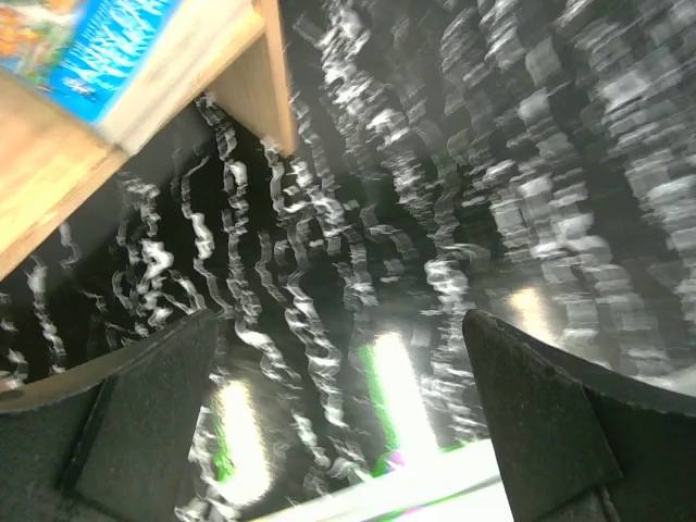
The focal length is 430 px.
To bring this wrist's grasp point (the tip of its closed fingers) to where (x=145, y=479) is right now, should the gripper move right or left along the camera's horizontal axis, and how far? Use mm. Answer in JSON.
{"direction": "left", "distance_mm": 45}

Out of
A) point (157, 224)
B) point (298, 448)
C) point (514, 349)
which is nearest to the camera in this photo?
point (514, 349)

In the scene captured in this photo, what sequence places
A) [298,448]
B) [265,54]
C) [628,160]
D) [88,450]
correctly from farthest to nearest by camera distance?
[628,160], [298,448], [265,54], [88,450]

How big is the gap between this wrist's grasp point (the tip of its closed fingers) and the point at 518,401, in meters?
0.064

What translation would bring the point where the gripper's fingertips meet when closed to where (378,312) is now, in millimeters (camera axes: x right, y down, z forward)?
(34, 33, 318)

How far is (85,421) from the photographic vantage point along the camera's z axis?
74mm

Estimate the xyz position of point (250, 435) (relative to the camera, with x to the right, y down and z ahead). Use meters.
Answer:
(-0.101, 0.174, 0.431)

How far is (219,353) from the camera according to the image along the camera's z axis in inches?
17.52

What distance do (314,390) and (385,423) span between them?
81 millimetres

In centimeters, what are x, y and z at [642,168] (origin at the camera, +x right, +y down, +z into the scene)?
(36.9, -12.2, 52.9)

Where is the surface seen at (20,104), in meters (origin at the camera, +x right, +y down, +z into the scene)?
(-0.204, -0.099, 0.260)

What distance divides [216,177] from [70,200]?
240 millimetres

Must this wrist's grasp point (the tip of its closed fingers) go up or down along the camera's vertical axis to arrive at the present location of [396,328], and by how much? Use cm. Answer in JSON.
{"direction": "down", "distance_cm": 5.1}

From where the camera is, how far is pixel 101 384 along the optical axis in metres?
0.082

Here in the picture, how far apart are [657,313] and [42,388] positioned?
58.7cm

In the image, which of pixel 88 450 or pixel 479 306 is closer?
pixel 88 450

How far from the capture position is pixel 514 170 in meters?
0.516

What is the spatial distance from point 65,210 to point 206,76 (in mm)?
122

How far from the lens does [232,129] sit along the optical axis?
1.640 ft

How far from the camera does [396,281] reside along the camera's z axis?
476mm

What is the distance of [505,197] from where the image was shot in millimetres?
507

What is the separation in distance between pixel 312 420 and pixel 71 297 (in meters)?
0.287

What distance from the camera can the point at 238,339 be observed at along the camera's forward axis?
1.474 ft

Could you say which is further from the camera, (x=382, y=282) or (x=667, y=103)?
(x=667, y=103)

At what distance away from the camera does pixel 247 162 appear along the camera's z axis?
19.38 inches

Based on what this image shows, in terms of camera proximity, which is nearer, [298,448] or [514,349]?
[514,349]

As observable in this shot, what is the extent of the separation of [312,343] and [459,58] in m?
0.405
